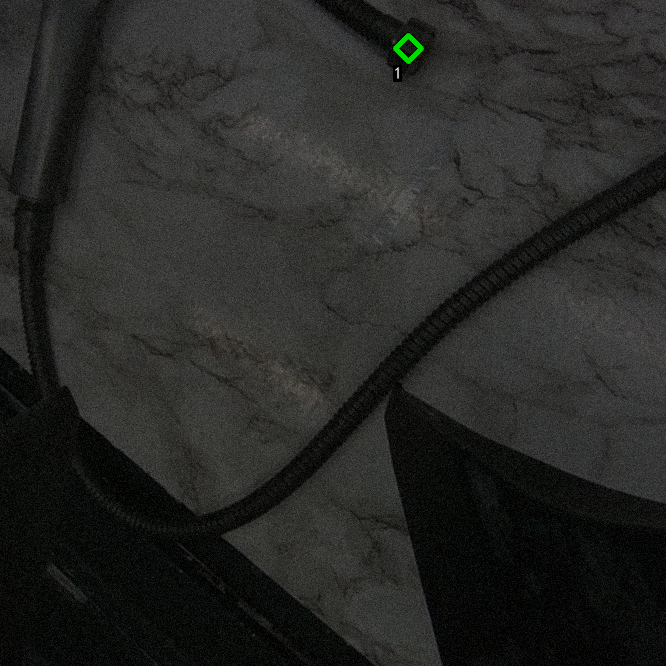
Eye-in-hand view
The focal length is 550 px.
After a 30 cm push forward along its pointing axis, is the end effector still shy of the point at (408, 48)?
No.
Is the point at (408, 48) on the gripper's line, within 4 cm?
No.
